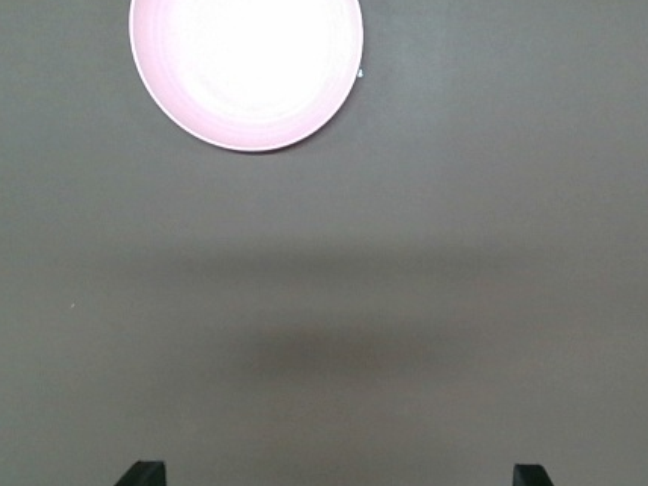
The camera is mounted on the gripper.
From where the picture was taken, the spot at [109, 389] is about 23.5 in away.
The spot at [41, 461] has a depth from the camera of 24.2 in.
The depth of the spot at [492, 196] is 21.6 in.
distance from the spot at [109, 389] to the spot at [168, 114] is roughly 10.9 in
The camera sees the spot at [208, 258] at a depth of 22.4 in.
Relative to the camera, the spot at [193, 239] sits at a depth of 22.3 in.
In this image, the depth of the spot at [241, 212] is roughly 22.1 in.
